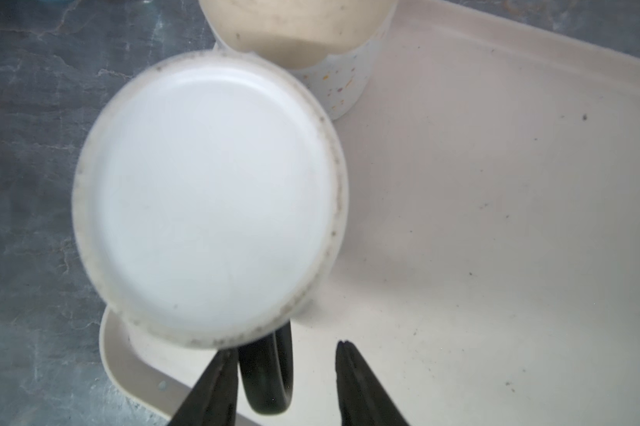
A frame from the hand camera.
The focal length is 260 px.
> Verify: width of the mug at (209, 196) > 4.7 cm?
Yes.
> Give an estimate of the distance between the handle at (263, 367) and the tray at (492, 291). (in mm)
139 mm.
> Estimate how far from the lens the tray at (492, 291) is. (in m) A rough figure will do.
0.15 m.
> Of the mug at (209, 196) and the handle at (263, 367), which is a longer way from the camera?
The handle.
